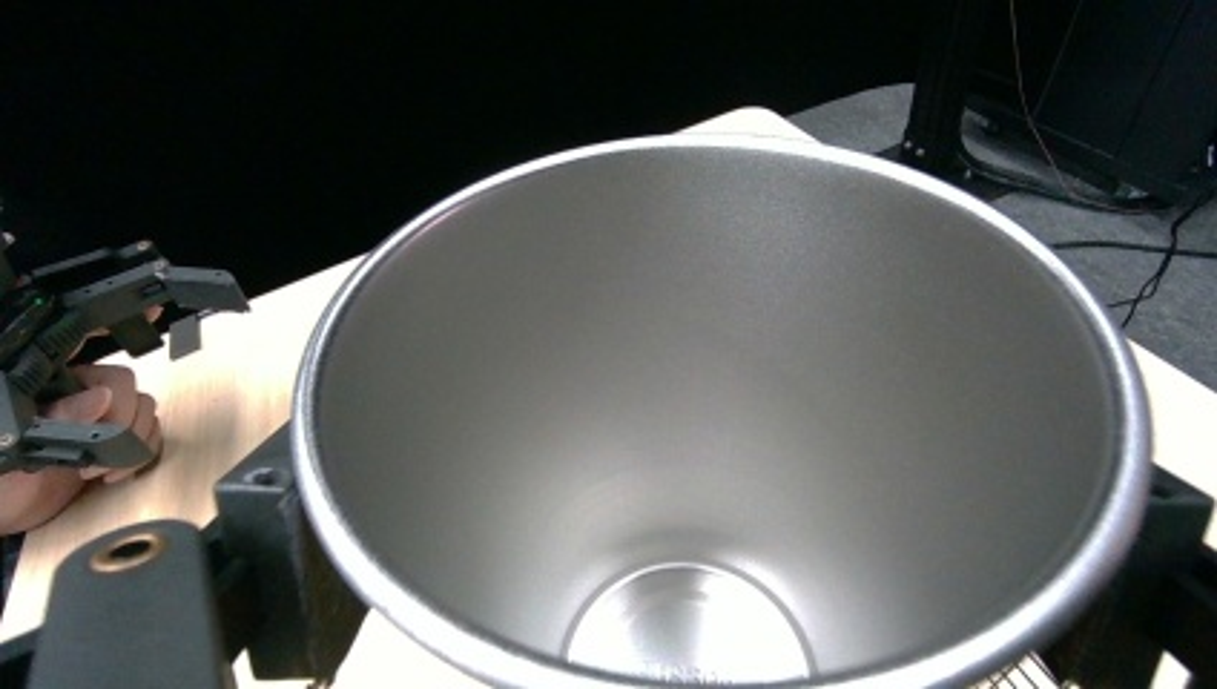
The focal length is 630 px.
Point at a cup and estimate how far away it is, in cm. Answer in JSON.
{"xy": [716, 432], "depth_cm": 11.1}
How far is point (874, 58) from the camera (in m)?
1.406
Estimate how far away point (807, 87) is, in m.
1.388
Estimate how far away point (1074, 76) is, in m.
1.315
